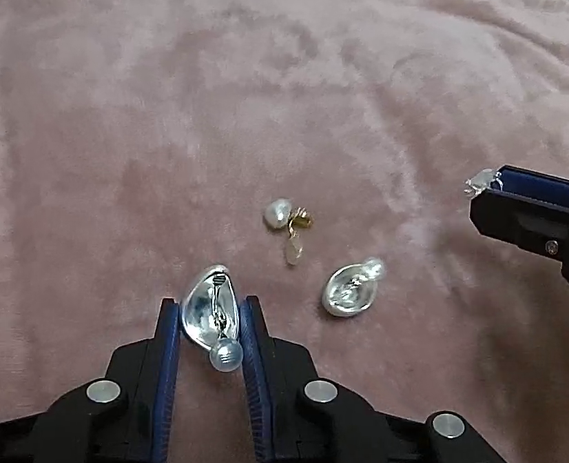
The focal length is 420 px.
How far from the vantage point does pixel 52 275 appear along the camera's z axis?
0.139 m

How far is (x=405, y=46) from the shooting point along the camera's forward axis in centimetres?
27.4

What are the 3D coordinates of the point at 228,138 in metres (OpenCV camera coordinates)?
(-0.026, -0.043, 0.193)

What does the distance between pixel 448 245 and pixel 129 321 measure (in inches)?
5.72

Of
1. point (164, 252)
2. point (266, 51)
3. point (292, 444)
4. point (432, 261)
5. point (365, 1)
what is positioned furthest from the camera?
point (365, 1)

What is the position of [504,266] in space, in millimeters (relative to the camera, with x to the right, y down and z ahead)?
(113, 18, 194)

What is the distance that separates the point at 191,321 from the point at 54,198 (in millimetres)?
90

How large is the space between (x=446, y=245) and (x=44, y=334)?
0.175 meters

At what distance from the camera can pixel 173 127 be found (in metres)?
0.189

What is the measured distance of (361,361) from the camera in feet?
0.511

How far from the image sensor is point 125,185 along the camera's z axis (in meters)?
0.167

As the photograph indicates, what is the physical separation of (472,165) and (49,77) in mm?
238

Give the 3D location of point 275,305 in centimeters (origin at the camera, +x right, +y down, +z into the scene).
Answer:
(-0.3, 2.8, 15.9)

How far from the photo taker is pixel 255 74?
223 millimetres

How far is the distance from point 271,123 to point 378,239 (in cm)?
7.6

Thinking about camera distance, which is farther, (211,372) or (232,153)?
(232,153)

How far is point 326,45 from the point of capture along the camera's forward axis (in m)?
0.255

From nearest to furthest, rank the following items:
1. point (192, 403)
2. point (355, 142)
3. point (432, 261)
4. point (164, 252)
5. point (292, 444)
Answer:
point (292, 444) → point (192, 403) → point (164, 252) → point (432, 261) → point (355, 142)

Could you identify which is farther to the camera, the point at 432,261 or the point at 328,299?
the point at 432,261

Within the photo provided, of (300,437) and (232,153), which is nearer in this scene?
(300,437)

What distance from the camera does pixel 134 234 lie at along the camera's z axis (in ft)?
0.513

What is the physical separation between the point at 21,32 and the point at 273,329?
23.3cm

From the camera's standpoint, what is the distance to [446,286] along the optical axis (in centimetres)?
18.2
